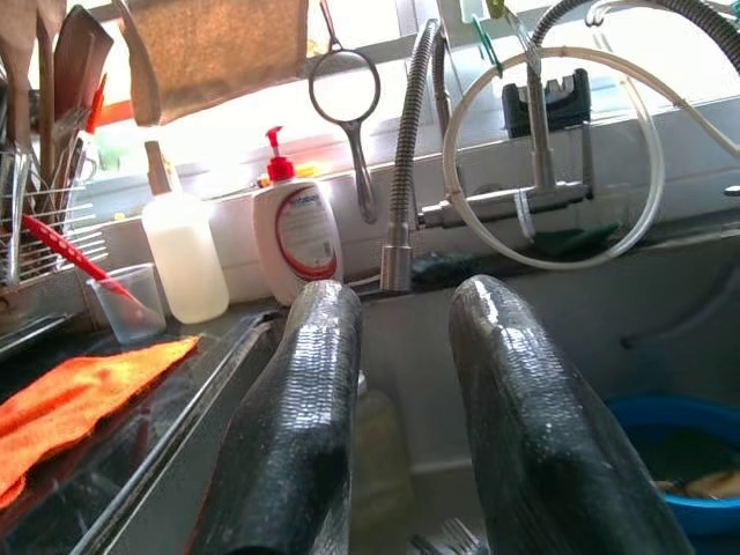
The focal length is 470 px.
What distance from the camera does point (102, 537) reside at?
0.690 feet

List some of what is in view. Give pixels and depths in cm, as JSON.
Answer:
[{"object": "white plastic bottle", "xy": [184, 252], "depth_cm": 51.2}, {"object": "red nozzle", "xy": [280, 169], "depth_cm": 48.9}, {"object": "flexible metal tap hose", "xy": [404, 150], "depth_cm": 33.6}, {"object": "orange cloth", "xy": [81, 394], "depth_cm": 35.9}]

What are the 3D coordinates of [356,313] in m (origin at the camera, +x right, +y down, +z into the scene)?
(-0.003, 0.007, 0.085)

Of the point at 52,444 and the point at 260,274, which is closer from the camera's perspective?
the point at 52,444

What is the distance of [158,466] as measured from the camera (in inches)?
10.24

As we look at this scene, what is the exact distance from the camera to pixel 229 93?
0.526 meters

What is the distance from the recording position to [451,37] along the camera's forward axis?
18.14 inches

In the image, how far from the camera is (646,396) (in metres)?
0.493

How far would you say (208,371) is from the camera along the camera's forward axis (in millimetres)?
374

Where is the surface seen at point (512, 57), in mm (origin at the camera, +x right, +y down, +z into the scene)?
(138, -214, 449)

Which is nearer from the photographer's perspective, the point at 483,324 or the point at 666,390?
the point at 483,324

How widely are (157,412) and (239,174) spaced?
0.365 metres

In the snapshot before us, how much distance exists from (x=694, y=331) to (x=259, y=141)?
1.810ft

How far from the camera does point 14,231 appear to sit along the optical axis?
39.7 cm

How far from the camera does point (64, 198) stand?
47.4cm

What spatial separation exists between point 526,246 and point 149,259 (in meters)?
0.441

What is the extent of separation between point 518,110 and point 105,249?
0.504 meters
